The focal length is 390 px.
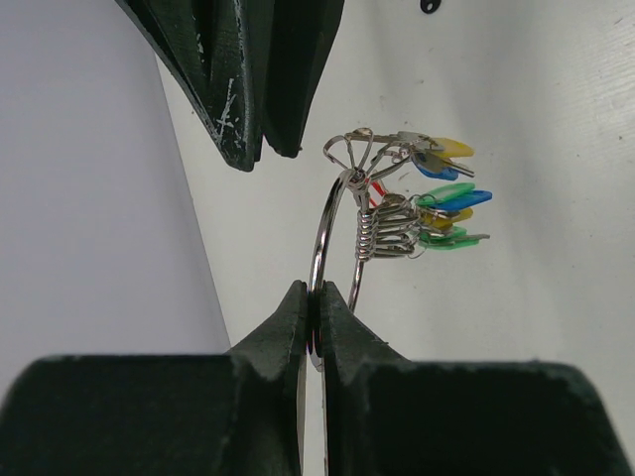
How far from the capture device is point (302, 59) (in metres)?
0.169

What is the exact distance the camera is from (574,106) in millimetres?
309

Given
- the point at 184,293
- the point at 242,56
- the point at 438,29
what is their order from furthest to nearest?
the point at 184,293 > the point at 438,29 > the point at 242,56

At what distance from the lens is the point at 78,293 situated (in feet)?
2.054

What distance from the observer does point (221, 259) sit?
0.726 m

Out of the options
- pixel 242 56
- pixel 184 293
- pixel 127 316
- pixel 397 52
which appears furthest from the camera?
pixel 184 293

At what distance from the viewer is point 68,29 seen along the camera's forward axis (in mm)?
674

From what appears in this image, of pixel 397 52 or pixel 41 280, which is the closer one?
pixel 397 52

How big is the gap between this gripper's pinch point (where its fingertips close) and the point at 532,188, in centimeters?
27.8

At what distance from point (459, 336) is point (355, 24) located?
363 mm

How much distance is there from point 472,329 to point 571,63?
258mm

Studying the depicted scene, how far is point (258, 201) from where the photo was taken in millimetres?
616

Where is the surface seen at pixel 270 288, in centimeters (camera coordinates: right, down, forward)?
(-7.8, 7.6, 64.1)

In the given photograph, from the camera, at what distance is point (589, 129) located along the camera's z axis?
30.5cm

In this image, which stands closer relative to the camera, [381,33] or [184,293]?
[381,33]

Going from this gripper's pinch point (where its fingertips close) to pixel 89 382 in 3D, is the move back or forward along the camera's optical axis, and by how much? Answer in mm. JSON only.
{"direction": "back", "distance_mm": 116}

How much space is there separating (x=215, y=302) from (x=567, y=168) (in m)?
0.643

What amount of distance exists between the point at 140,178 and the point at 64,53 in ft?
0.792

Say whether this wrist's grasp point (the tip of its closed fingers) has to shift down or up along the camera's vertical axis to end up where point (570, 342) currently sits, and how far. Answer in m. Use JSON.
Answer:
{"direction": "down", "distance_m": 0.072}

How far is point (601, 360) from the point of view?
13.04 inches

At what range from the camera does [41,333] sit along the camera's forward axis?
585 mm

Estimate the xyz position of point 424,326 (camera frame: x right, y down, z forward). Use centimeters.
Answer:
(12.3, 9.8, 45.0)

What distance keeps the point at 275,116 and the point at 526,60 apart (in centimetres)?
26.1

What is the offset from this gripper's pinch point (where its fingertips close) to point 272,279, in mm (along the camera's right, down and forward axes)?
(-74, 42, 482)

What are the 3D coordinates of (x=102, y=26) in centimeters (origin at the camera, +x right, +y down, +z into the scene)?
(-40.0, -40.1, 71.4)

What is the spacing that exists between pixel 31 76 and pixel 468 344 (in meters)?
0.763
